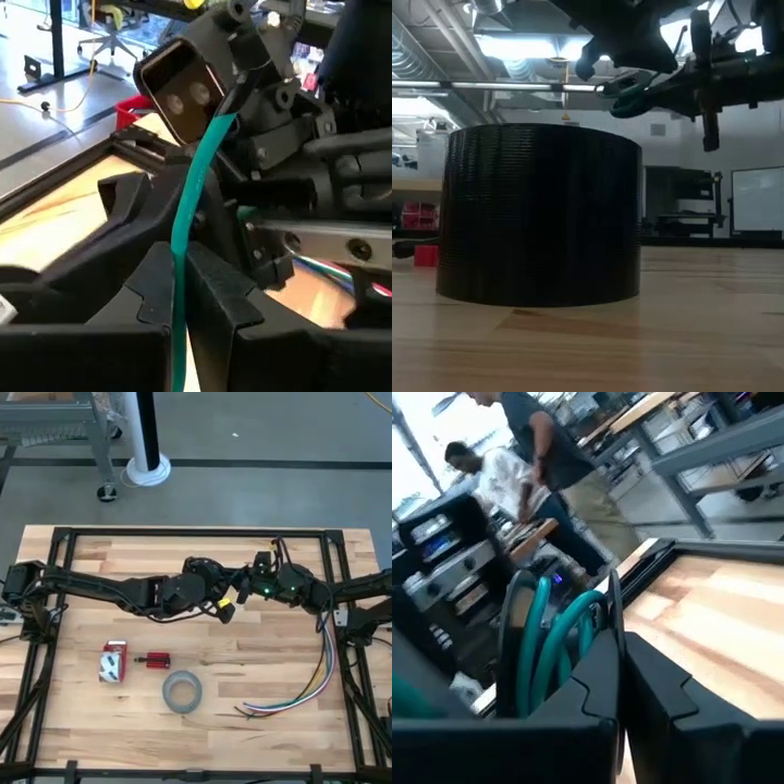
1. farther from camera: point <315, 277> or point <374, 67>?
point <315, 277>
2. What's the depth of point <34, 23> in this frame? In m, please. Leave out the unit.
3.880
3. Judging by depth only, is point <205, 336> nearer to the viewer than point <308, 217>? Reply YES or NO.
YES
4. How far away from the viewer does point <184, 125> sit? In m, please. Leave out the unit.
0.170
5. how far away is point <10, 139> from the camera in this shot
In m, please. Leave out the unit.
2.014
